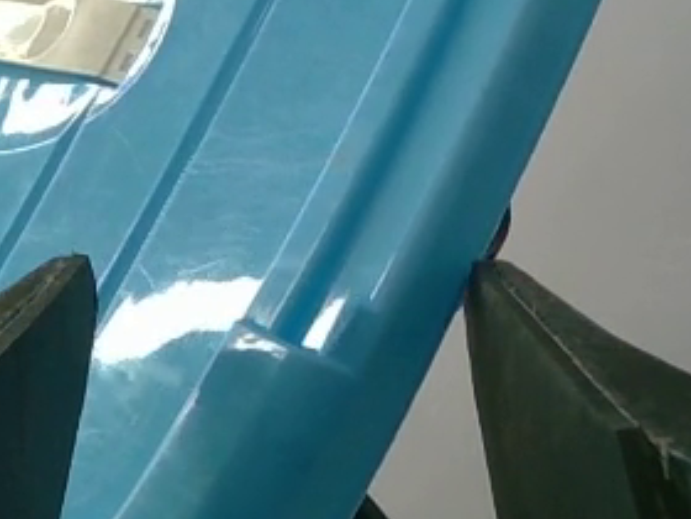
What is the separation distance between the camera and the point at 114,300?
188 mm

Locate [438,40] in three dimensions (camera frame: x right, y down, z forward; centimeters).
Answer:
(1.5, -3.6, 15.8)

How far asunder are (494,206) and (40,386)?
7.5 centimetres

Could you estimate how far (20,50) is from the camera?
0.250m

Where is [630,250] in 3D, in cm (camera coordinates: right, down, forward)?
(21.9, -0.8, 76.4)

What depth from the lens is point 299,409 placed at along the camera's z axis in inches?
5.68

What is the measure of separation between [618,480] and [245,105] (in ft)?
0.395

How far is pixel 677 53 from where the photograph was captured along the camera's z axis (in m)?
0.708

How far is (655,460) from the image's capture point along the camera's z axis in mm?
79

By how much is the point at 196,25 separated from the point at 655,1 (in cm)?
58.2

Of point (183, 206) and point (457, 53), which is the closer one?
point (457, 53)

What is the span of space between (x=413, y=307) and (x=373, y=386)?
0.013 m

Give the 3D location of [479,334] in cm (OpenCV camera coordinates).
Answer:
(1.9, 1.1, 14.2)

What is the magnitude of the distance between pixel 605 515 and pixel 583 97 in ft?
2.313

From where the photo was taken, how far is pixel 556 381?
10.4 centimetres

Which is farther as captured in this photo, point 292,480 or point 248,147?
point 248,147

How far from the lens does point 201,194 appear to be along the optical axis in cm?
18.5

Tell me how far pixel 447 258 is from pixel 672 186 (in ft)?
2.056

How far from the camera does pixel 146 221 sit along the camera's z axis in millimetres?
192

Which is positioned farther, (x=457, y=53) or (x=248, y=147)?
(x=248, y=147)

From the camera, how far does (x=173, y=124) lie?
19.9 centimetres
